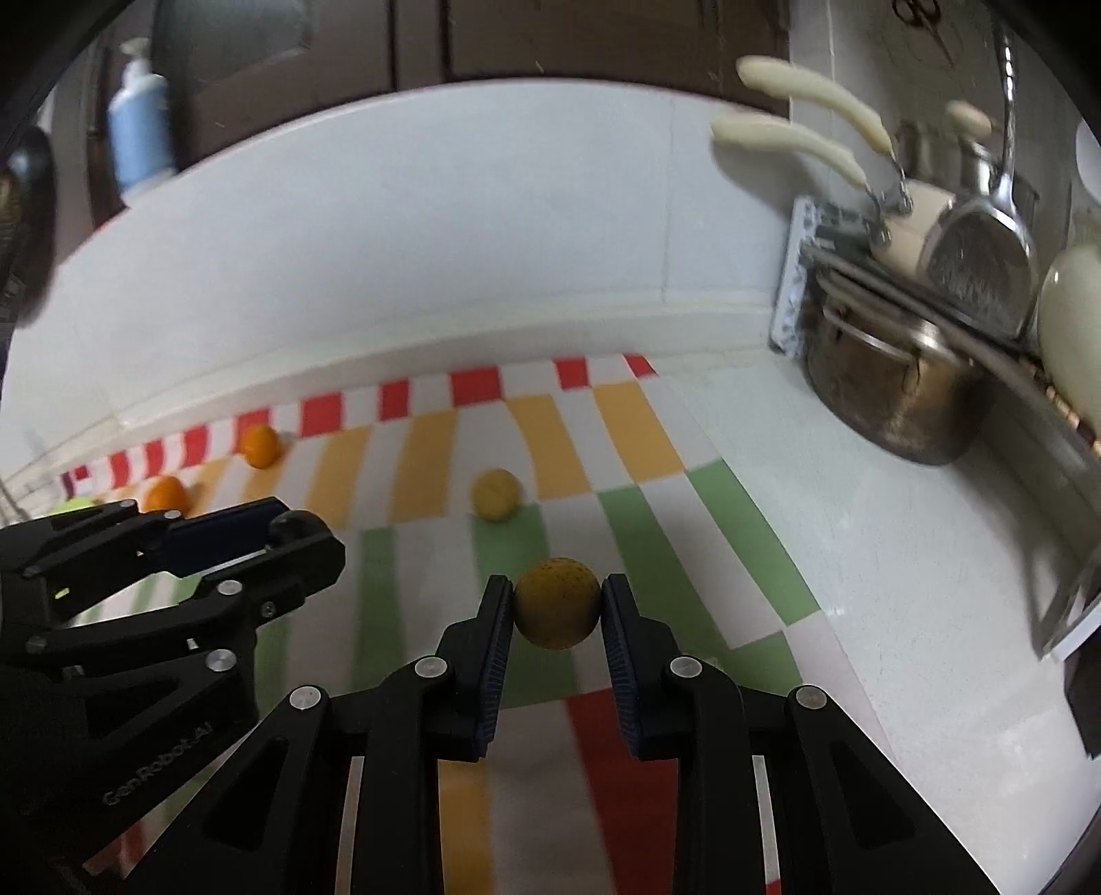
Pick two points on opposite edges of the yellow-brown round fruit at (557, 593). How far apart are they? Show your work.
Real span ≈ 2.7 cm
Endpoints: (557, 557), (557, 650)
Span in pixels = 650 - 557 = 93 px
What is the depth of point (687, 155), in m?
0.266
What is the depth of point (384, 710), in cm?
6.4
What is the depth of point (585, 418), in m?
0.304
